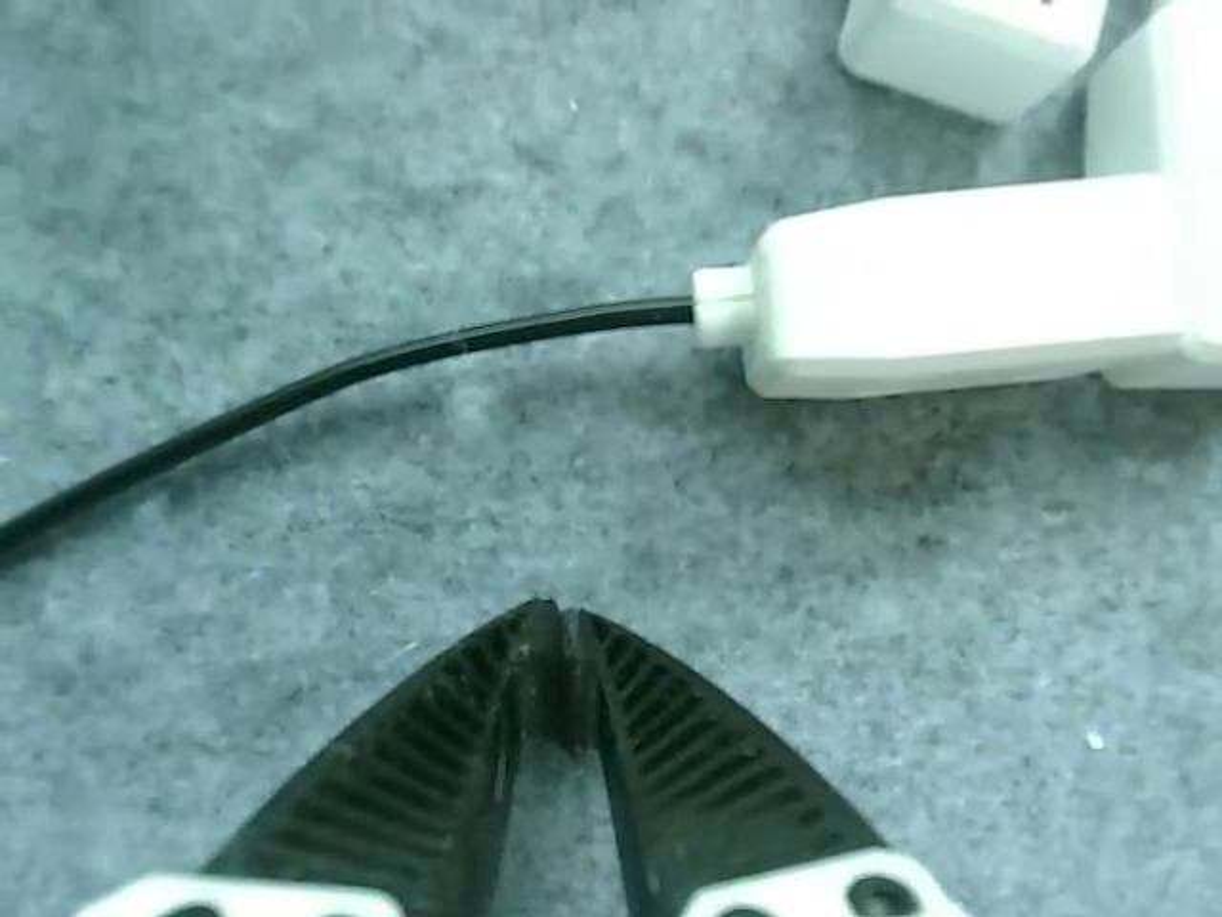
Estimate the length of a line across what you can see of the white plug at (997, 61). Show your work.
Actual span: about 3.2 cm
Edge pixels: (842, 61), (1087, 61)
Apparent span = 1087 - 842 = 245 px
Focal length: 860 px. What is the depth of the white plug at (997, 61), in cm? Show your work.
Distance = focal length * actual span / apparent span = 860 * 3.2 / 245 = 11.2 cm
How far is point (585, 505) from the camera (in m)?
0.123
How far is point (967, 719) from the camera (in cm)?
12.5
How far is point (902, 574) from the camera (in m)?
0.125
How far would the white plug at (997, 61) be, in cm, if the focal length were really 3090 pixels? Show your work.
Distance = focal length * actual span / apparent span = 3090 * 3.2 / 245 = 40.4 cm
